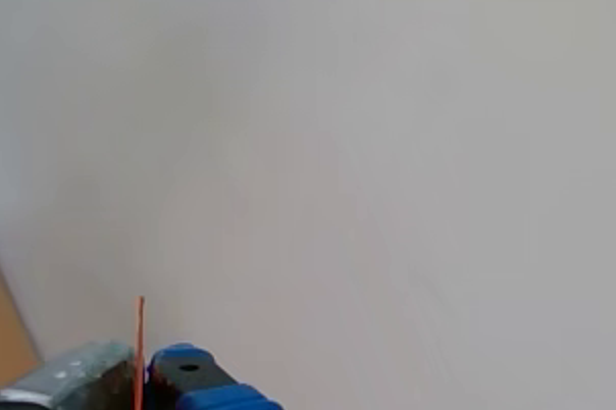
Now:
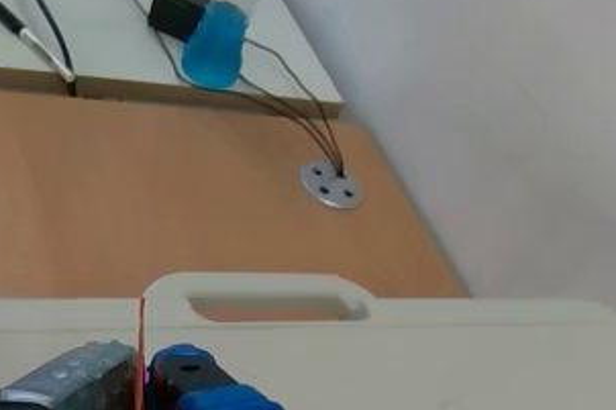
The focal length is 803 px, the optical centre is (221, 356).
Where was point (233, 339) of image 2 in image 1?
out of view
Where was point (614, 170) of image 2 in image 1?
[164, 313]
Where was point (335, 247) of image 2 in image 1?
out of view
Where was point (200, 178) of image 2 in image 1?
out of view
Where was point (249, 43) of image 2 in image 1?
out of view
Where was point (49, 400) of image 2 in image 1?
on the gripper
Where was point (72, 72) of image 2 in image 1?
out of view
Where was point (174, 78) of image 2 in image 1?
out of view
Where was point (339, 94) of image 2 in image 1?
out of view
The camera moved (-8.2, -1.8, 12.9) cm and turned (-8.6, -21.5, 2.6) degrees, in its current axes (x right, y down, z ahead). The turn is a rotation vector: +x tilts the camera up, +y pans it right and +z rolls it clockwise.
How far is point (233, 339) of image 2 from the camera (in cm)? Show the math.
Match in image 1: out of view, so can't triangulate
Depth ≈ 38.3 cm
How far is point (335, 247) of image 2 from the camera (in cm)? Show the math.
Match in image 1: out of view, so can't triangulate
Depth ≈ 81.4 cm
